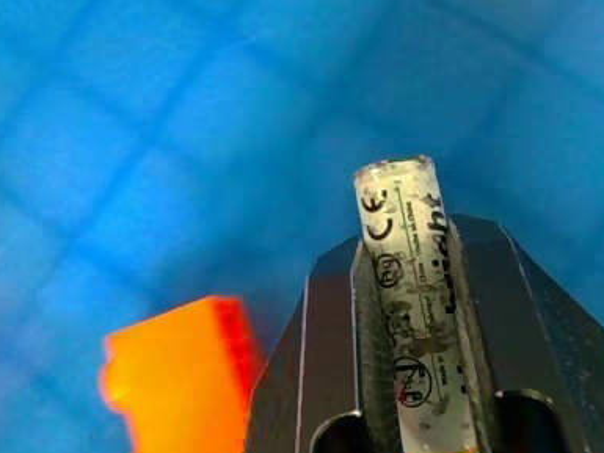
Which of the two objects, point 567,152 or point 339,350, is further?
point 567,152

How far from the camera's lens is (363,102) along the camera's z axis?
4.91 inches

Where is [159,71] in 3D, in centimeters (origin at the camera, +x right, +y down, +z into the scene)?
(-3.0, -3.3, 13.4)

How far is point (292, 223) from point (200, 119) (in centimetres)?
3.0

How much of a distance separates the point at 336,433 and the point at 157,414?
55mm

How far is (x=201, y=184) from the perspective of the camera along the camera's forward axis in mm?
129

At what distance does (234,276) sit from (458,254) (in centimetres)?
5.2

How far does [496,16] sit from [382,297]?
64 millimetres

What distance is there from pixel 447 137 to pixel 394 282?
1.50 inches

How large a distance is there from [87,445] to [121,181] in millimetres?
55

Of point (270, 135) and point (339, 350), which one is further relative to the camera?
point (270, 135)

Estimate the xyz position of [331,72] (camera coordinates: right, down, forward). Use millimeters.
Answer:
(6, -32, 127)

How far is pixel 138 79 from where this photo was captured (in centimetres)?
13.4

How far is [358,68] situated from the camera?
12.6cm

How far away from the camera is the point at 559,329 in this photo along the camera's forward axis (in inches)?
2.72

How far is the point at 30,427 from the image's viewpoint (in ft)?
0.432

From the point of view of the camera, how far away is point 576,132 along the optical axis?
115 mm

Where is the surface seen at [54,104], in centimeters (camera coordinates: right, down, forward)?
(-5.4, -2.7, 13.7)

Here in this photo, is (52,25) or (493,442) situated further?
(52,25)

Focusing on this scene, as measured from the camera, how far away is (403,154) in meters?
0.122

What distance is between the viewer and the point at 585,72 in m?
0.116
